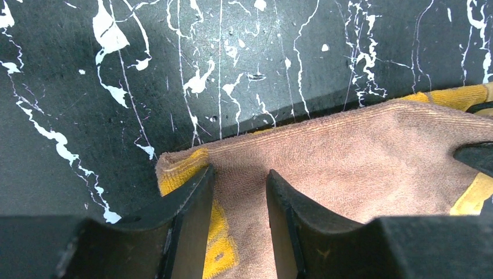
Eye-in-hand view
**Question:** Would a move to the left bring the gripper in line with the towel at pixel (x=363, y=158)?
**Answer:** No.

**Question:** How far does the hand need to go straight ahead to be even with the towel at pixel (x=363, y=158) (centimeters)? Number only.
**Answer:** 1.6

